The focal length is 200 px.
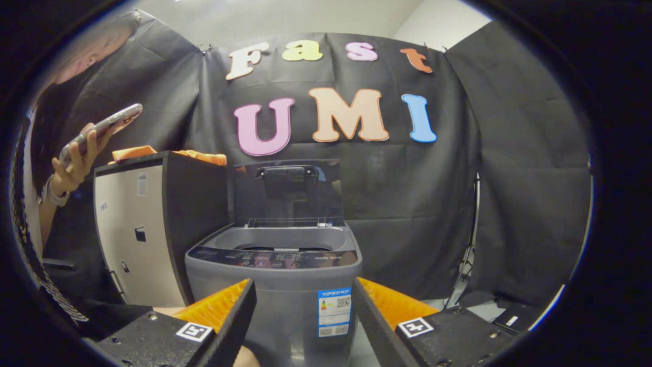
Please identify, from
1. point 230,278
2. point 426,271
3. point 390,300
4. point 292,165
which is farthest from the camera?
point 426,271

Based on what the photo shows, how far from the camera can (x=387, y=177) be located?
852 millimetres

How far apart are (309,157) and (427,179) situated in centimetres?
54.9

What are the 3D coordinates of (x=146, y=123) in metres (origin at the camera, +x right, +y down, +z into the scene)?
(-0.783, -0.342, 0.575)

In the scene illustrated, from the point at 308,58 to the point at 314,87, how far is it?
25.3cm

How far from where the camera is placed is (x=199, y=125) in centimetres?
85.8

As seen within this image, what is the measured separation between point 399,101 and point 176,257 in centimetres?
109.4

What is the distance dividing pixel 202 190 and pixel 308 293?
402 mm

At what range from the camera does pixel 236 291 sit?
0.367 feet

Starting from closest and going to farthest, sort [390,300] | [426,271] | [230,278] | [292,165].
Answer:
[390,300] → [230,278] → [292,165] → [426,271]

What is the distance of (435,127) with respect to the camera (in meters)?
0.853

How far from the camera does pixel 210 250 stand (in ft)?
1.228

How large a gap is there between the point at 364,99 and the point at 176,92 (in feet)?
3.186

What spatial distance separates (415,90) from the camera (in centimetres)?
86.6

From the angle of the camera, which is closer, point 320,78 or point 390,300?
point 390,300

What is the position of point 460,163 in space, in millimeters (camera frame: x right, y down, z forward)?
(689, -134, 851)

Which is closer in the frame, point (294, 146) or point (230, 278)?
point (230, 278)

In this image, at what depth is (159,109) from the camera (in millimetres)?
636

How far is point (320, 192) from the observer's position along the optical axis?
2.034 ft

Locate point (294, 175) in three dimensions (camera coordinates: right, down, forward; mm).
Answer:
(-99, -29, 619)

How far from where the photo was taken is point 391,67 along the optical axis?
2.861ft

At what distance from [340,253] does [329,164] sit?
0.338 metres

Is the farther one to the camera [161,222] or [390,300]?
[161,222]
